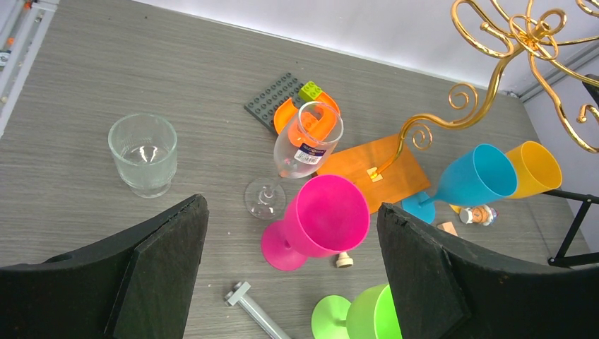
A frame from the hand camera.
Robot, how far forward along the gripper's pointing direction is the pink plastic goblet at x=325, y=215 from your fingertips in centimetres? No need to be exact. Number only.
Answer:
12
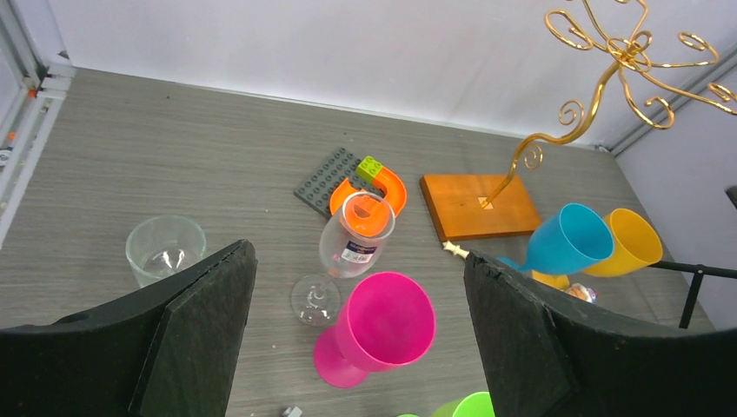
Robot, how far forward along the gripper's pointing direction is the magenta goblet at x=387, y=326 from your fingertips in centimetres? No need to be exact. Number only.
Answer:
8
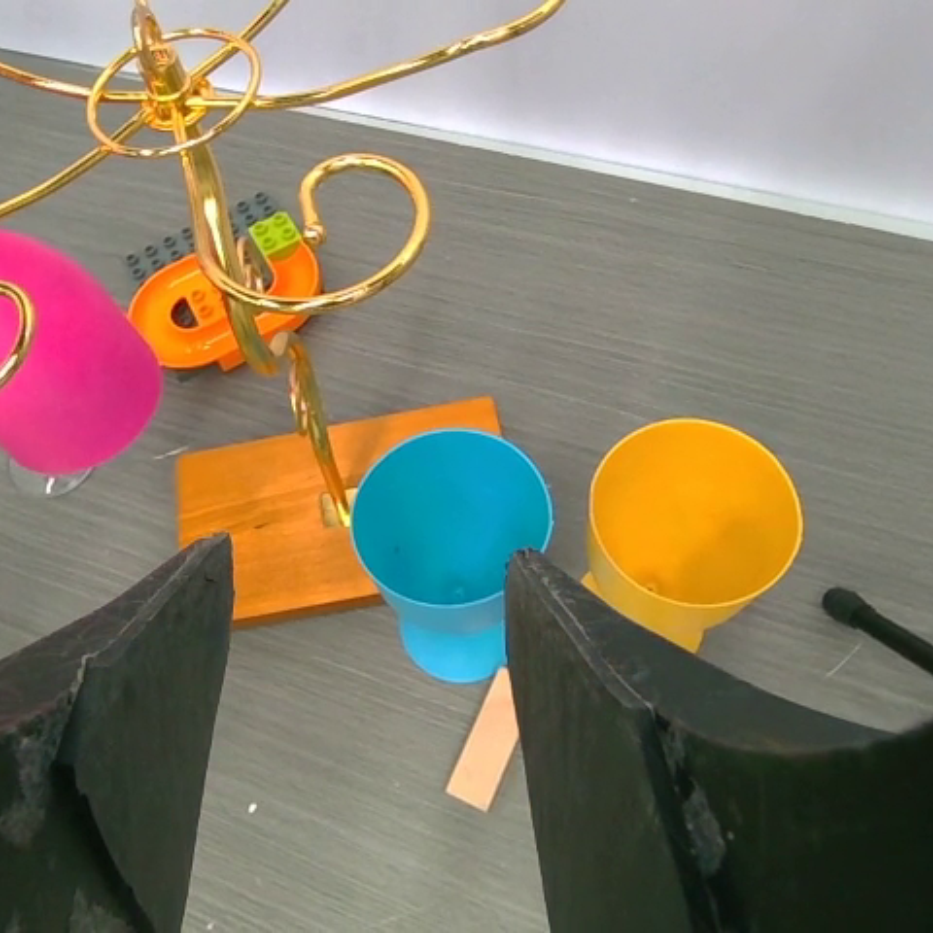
Robot, how far forward along the gripper's pointing direction is the rack at x=210, y=185 from your fingertips in centimetres? No need to be exact. Number only.
Answer:
17
